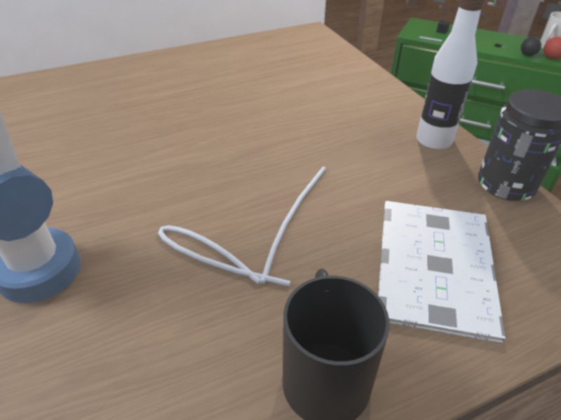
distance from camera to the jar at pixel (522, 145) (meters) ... 0.61
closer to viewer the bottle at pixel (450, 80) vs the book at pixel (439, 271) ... book
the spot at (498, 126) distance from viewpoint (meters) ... 0.63
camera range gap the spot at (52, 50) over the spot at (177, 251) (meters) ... 0.35
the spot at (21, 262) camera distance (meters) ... 0.51
